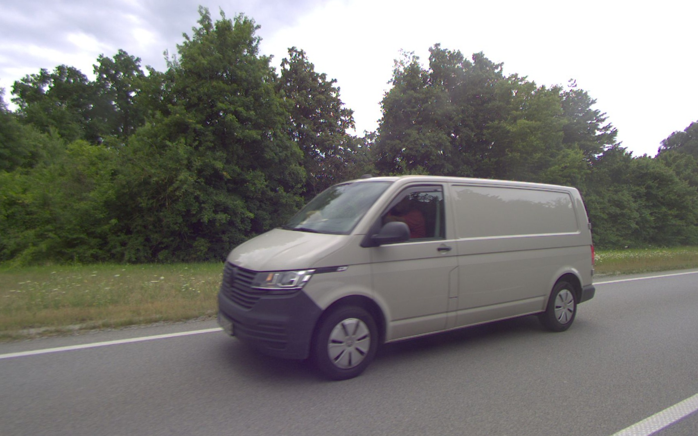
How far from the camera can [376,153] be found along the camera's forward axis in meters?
27.6

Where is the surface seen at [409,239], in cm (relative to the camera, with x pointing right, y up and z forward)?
(66, -22, 437)

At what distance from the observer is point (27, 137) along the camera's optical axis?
38857mm

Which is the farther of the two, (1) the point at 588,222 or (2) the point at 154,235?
(2) the point at 154,235

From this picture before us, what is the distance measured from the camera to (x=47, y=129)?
49.5 m

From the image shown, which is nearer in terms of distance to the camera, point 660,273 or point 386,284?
point 386,284

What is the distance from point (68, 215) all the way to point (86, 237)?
40.6 inches

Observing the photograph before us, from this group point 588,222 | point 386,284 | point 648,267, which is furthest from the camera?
point 648,267

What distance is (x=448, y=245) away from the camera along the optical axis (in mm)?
4376

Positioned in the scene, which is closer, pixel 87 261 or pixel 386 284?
pixel 386 284

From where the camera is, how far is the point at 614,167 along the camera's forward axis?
34385mm

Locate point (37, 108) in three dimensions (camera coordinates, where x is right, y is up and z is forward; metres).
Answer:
(-39.27, 13.22, 49.85)

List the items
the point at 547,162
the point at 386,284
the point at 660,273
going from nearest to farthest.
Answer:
the point at 386,284 < the point at 660,273 < the point at 547,162

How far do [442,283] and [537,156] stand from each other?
83.4 feet

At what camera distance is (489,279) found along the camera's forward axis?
4640 mm

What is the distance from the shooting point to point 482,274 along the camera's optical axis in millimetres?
4615

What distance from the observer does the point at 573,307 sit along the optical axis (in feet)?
22.1

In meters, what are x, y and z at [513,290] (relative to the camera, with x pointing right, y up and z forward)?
(1.99, -0.84, 4.91)

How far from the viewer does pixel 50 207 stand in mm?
14583

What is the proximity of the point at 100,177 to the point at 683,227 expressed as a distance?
42.3 meters

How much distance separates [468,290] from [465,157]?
23364 millimetres

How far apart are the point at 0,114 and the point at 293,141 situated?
30.2 meters

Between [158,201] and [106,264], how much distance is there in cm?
323
